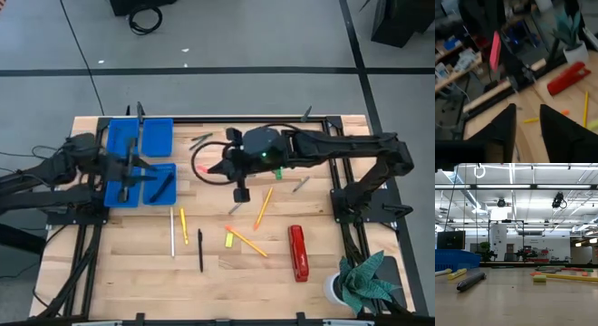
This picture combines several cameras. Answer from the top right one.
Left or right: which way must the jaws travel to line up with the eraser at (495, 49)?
From what I can see, left.
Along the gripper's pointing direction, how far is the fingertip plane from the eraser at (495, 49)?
10.8 cm more.
